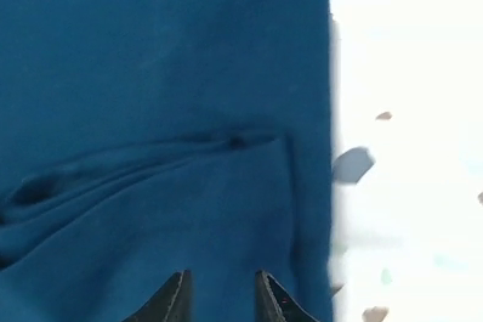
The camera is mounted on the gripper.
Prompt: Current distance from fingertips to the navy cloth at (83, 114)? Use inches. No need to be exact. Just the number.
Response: 4

